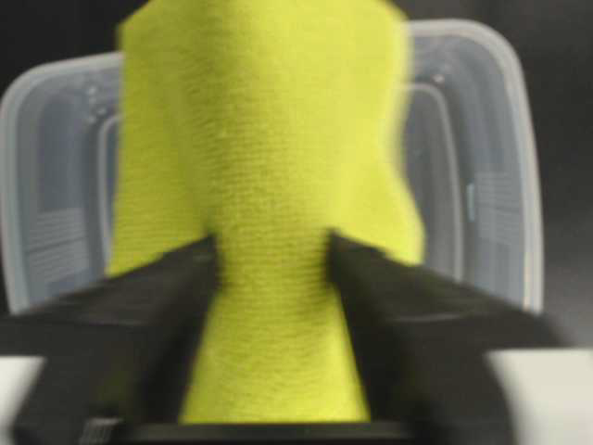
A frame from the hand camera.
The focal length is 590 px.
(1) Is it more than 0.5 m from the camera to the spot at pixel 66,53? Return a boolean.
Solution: false
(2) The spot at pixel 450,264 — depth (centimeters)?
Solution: Approximately 30.9 cm.
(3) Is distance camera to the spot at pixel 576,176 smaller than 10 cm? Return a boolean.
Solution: false
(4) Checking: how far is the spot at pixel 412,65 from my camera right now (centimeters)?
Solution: Approximately 30.1 cm.
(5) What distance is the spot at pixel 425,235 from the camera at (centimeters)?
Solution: 31.2 cm.
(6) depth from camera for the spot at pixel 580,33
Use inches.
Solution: Looks like 11.8 in.
